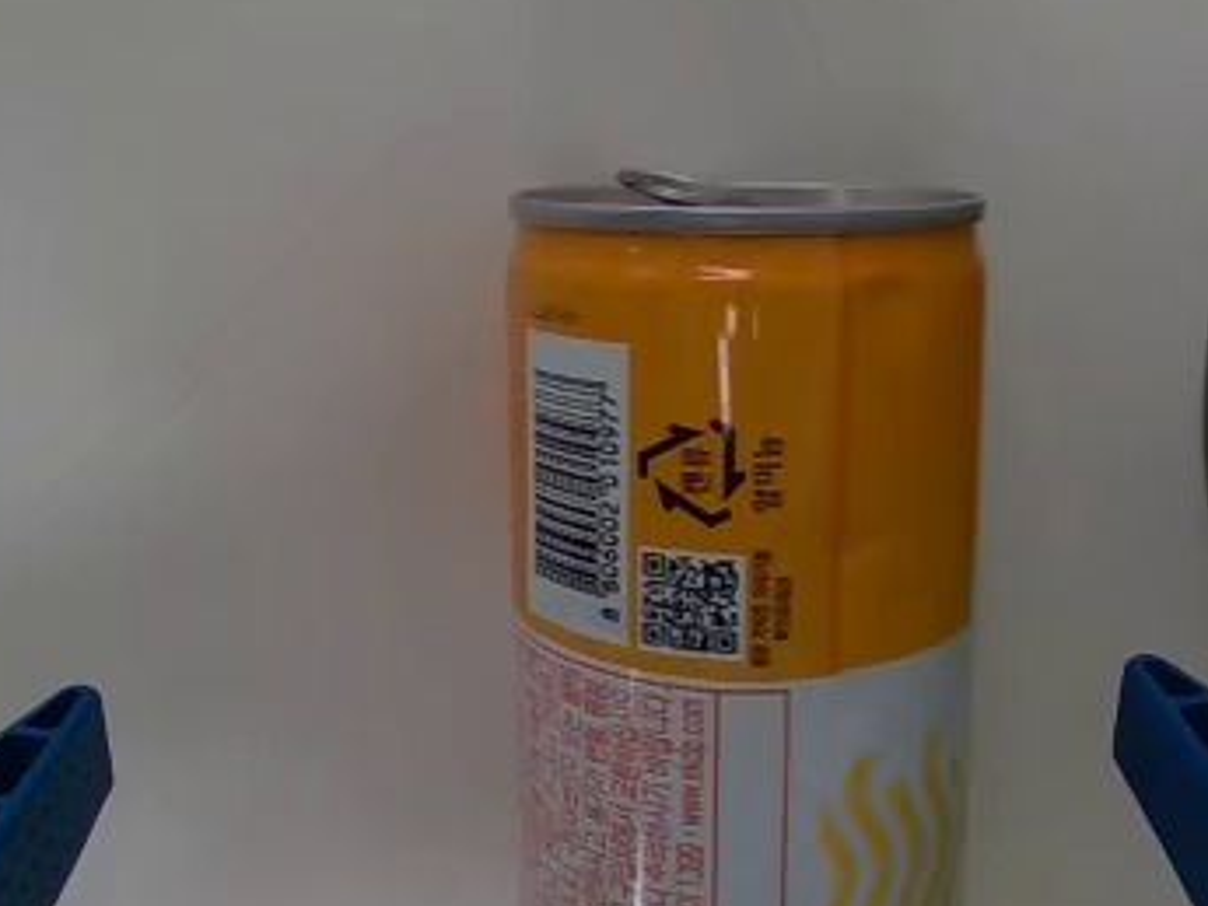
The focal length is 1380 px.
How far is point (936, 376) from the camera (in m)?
0.14
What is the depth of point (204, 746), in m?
0.17
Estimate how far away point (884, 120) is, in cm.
18.5
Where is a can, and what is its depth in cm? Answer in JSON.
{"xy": [744, 494], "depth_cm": 13.0}
